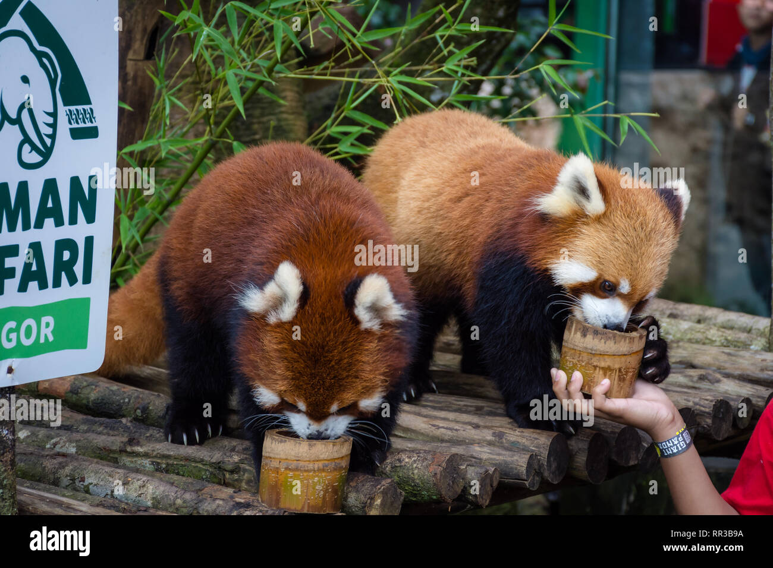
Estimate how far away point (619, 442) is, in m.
2.898
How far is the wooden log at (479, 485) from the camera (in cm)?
253.3
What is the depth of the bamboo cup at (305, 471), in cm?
223.0
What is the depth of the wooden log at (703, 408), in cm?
317.4
